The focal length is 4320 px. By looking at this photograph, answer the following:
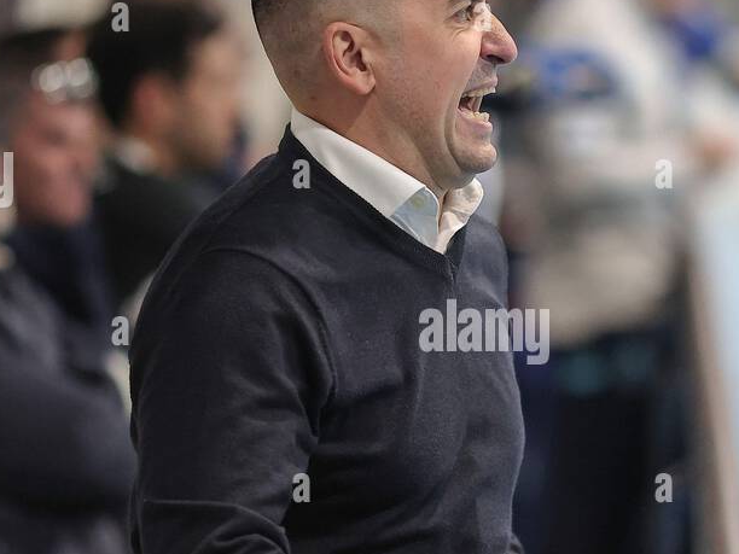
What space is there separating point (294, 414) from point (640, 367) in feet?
33.8

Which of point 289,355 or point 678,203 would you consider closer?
point 289,355

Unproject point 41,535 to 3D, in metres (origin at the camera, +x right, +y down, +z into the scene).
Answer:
(-0.70, 0.55, 9.28)

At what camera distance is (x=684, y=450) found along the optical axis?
10016mm

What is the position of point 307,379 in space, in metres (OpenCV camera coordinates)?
(-0.06, 0.10, 4.15)

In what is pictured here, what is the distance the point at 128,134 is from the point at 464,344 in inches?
264

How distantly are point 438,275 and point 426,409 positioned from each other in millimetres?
176

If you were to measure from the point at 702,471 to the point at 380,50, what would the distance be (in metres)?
2.55

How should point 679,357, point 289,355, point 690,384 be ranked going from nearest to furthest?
point 289,355 → point 690,384 → point 679,357

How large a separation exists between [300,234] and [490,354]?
0.40 meters

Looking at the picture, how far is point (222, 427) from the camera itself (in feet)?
13.1

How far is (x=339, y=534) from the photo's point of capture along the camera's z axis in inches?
171

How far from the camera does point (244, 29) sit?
17520 mm

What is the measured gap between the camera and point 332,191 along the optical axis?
14.3 ft

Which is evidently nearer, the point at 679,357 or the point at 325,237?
the point at 325,237

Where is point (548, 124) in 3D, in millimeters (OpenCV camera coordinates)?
(608, -516, 14648)

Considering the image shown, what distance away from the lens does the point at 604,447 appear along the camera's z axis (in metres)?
14.1

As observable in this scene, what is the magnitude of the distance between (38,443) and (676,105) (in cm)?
697

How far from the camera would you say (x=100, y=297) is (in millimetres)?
10179

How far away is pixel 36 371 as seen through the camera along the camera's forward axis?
30.2 ft

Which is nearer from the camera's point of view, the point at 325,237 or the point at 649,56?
the point at 325,237

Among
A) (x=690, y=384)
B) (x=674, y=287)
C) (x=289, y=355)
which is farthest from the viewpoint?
(x=674, y=287)

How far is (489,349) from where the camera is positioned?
4.57m
